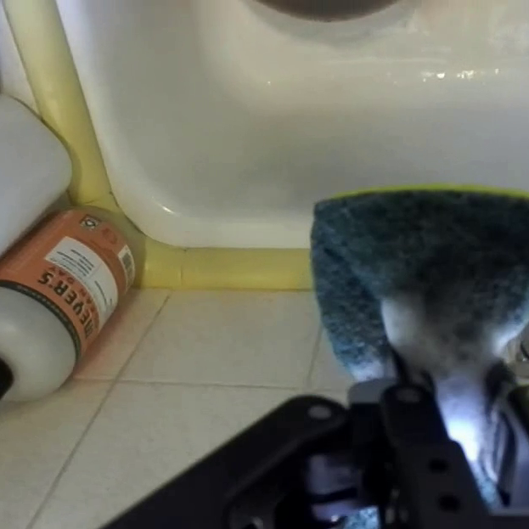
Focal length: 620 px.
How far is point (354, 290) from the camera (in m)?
0.155
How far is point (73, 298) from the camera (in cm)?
33.2
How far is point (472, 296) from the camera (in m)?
0.143
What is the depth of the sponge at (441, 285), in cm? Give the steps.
True size ≈ 5.5 cm
Edge pixels: (314, 219), (523, 327)
Size in the image = √((523 - 314)² + (327 - 219)²) = 235 px
Distance = focal length · true size / size in the image = 620 · 5.5 / 235 = 14.5 cm
